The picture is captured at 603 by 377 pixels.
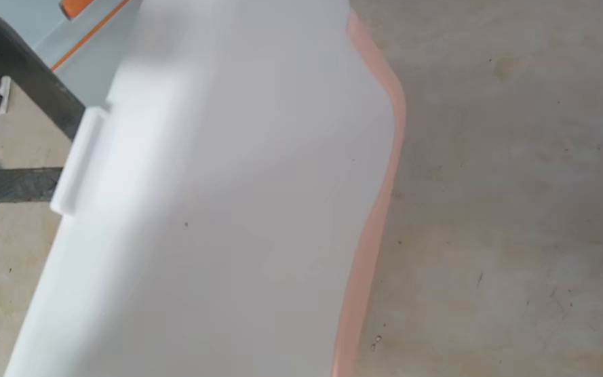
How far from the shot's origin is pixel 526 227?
360mm

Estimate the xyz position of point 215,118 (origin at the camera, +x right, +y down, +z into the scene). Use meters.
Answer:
(-0.022, -0.016, 0.112)

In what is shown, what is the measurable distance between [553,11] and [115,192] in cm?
39.8

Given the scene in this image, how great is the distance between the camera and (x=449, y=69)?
40.8 centimetres

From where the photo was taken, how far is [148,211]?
0.340 feet

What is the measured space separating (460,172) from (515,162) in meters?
0.034

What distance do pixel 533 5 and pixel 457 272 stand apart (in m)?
0.206

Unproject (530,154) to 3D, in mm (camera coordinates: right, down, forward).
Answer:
(152, -23, 374)

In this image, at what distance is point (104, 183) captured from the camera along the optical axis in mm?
102

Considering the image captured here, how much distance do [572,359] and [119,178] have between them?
0.319 metres

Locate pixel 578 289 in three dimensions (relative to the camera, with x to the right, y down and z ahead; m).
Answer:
(0.164, 0.058, 0.343)

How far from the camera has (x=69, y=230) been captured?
0.102m

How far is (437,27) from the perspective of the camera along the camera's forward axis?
16.63 inches

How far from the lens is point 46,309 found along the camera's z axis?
0.324 feet

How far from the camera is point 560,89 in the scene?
0.385 meters

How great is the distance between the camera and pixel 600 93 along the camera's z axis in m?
0.378
